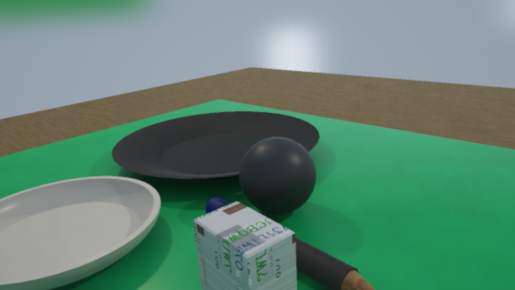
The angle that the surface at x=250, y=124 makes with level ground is 22°.
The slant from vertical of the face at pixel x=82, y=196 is 49°.
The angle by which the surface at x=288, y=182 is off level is 77°.
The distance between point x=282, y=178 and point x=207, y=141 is 21 cm.
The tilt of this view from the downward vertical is 71°.
